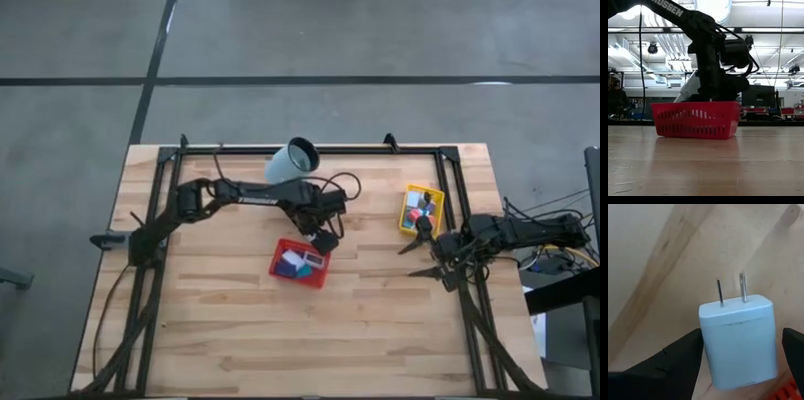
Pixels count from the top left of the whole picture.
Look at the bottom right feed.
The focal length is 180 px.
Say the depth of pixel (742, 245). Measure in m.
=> 0.102 m.
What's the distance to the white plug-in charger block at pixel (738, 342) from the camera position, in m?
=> 0.087 m.
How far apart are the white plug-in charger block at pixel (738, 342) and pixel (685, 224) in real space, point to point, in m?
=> 0.070 m.
